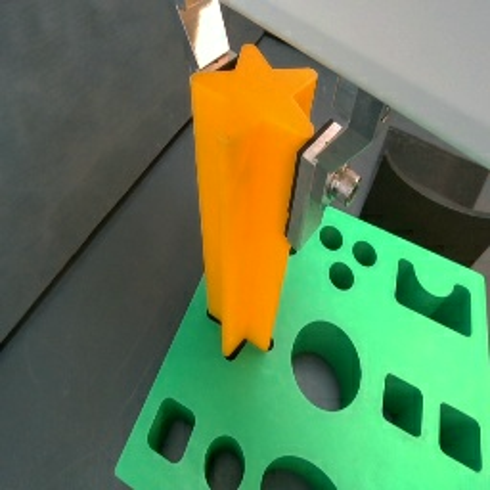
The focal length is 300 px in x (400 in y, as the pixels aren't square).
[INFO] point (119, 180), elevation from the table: 1.6 cm.
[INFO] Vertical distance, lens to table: 26.5 cm.
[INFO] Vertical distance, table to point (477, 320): 4.7 cm.
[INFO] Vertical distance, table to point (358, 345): 4.8 cm.
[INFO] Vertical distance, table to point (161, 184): 0.0 cm.
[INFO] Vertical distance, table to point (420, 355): 4.7 cm.
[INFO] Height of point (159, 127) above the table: 2.0 cm.
